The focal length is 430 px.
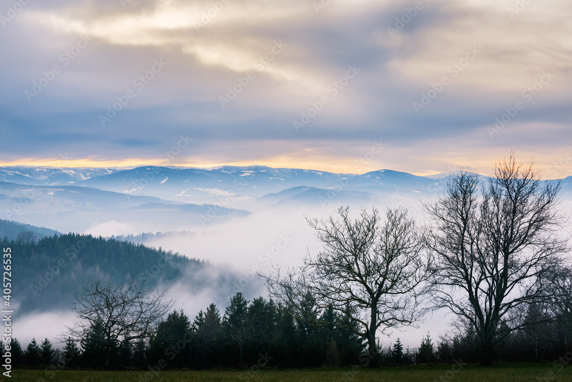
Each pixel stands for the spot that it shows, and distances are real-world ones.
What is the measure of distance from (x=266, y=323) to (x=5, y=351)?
27.0 m

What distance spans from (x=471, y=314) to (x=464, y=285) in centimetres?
306

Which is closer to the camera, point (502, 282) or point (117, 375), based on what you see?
point (117, 375)

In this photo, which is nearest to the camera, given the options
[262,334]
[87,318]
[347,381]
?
[347,381]

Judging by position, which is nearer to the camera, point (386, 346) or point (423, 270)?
point (423, 270)

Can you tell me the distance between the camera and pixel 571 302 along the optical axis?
32.7 metres

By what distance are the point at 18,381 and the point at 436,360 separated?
24219mm

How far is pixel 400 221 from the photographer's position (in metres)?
29.4

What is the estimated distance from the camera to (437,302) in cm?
2824

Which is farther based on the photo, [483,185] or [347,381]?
[483,185]

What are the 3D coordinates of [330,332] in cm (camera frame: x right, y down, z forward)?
(514, 1612, 4921)

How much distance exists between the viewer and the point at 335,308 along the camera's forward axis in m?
27.4

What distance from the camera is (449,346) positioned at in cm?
3121

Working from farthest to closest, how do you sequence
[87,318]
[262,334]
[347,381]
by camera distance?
[262,334] > [87,318] > [347,381]

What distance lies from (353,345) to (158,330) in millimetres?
19566

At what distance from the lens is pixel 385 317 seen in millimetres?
28650

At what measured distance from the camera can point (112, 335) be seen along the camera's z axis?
25365mm

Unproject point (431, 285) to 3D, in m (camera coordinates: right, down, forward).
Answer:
(9.44, 6.17, 27.98)

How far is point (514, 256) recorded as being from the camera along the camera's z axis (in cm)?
2832

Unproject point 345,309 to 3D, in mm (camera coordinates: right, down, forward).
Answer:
(3939, 7822, 28480)

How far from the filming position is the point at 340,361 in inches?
1164

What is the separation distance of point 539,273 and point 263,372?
58.0ft

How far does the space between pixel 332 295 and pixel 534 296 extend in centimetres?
1217
